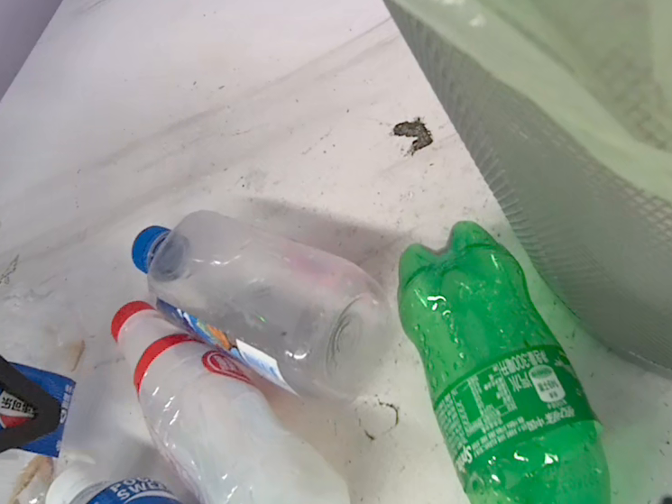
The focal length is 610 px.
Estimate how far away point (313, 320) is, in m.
0.28
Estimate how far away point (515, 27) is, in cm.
8.8
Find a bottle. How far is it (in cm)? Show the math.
Pixel: (517, 420)
Endpoints: (459, 478), (594, 418)
Size in the image = √((594 - 459)² + (478 - 418)²) = 148 px
Physical size ≈ 5.5 cm
Distance from the camera = focal length · physical size / size in the image = 610 · 5.5 / 148 = 22.7 cm
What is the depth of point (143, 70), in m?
0.58
